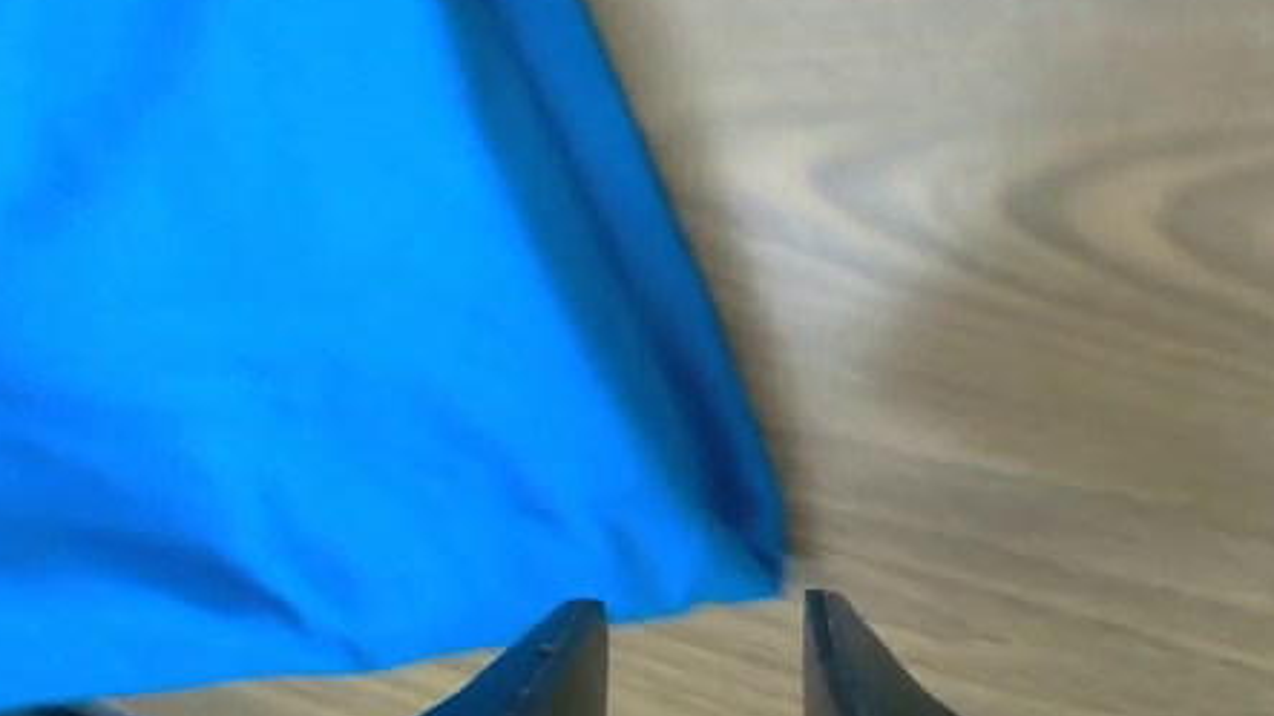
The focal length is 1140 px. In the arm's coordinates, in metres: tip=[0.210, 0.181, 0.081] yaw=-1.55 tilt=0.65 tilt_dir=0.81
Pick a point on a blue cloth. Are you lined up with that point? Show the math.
Blue cloth: at (266, 326)
Spot straight below the gripper: (862, 467)
Error right in the picture ≈ -0.128 m
Error up in the picture ≈ 0.011 m
Picture right, in the arm's axes = (cos(yaw), sin(yaw)) = (cos(-1.55), sin(-1.55)) = (0.021, -1.000)
Picture up, in the arm's axes = (-sin(yaw), cos(yaw)) = (1.000, 0.021)
Move = error right × picture right + error up × picture up = -0.128 × (0.021, -1.000) + 0.011 × (1.000, 0.021) = (0.008, 0.128) m
Goal = tip + move = (0.210, 0.181) + (0.008, 0.128) = (0.218, 0.309) m
Length of the move = √(0.008² + 0.128²) = 0.128 m
Lined up (within 0.02 m)? 0.128 ≥ 0.02, so no
